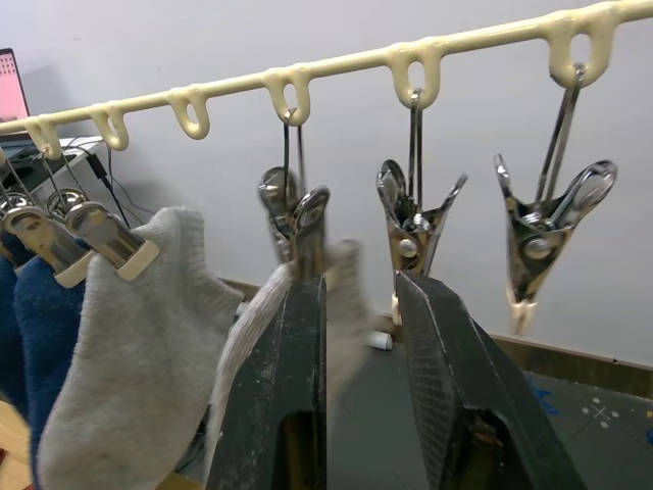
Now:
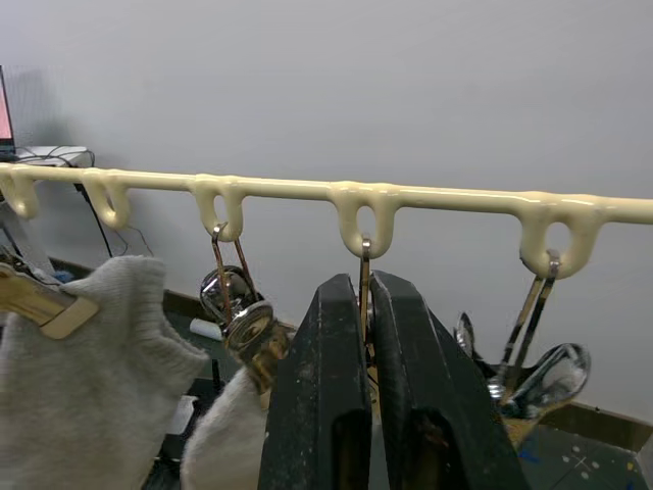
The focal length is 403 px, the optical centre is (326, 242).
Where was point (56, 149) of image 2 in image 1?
[74, 140]
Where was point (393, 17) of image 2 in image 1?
out of view
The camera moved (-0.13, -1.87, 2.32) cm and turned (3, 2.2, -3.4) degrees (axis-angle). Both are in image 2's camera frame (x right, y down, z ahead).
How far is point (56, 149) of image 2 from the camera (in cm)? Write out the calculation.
In image 1: (74, 140)
Lens distortion: small
With the camera's turn undone = (74, 140) rotated by (-3, -2.2, 3.4) degrees = (61, 145)
Shift in x = 61 - 56 = 5 px, too small to triangulate
Depth by eye: about 102.5 cm
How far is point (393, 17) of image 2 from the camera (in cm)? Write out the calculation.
In image 1: out of view, so can't triangulate
Depth by eye: about 67.0 cm
